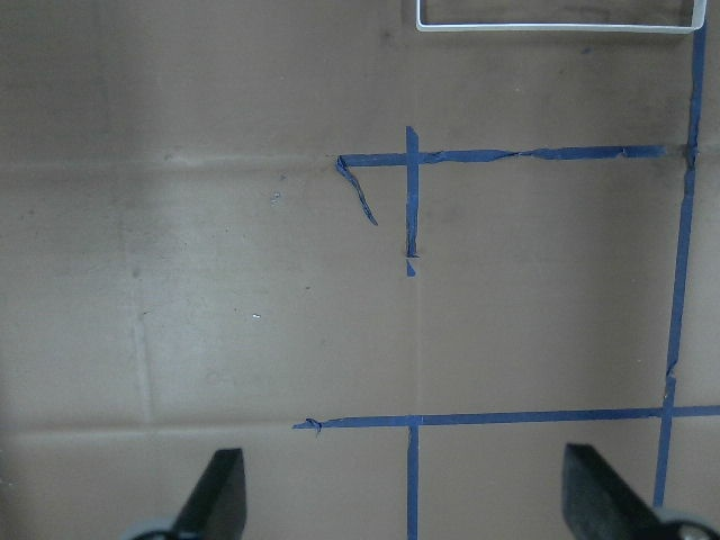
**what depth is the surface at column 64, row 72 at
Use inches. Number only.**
16.8

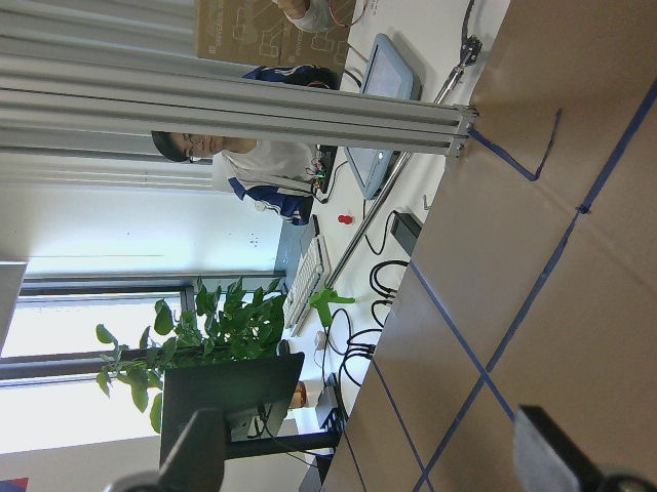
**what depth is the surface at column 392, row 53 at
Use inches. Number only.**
36.9

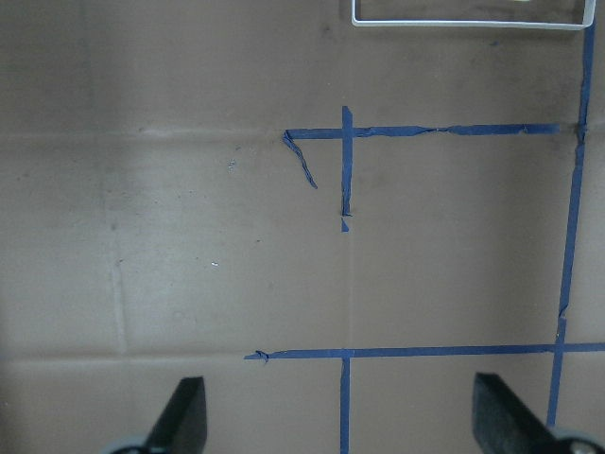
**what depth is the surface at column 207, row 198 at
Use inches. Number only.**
17.9

